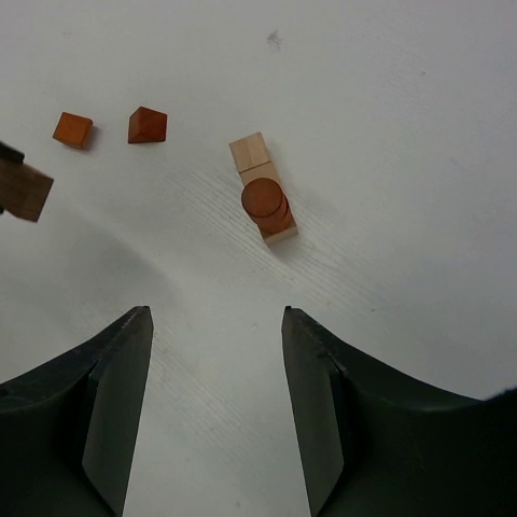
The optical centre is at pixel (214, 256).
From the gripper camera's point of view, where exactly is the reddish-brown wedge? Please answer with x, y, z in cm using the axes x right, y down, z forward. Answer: (-6.4, -12.6, 41.1)
